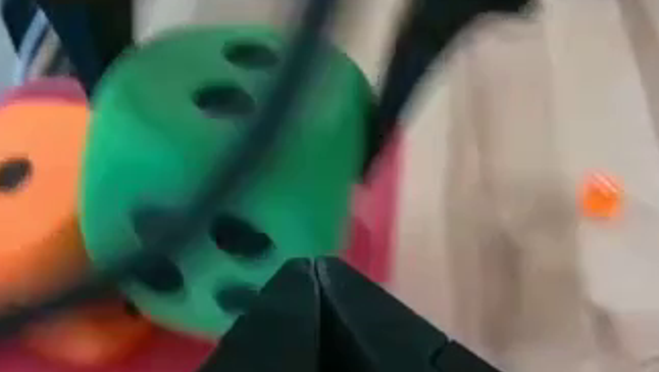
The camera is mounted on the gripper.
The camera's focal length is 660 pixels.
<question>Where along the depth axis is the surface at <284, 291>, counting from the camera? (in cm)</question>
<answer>9.1 cm</answer>
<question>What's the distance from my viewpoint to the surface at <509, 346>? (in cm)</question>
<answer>27.8 cm</answer>
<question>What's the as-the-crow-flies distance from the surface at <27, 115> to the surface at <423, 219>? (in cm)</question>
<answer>18.3 cm</answer>
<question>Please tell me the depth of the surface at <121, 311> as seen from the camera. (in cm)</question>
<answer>25.5 cm</answer>
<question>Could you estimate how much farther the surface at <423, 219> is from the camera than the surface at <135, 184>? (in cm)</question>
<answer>14.6 cm</answer>
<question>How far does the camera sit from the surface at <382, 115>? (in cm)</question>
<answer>19.8 cm</answer>
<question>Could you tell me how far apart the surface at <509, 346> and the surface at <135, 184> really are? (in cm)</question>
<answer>17.4 cm</answer>
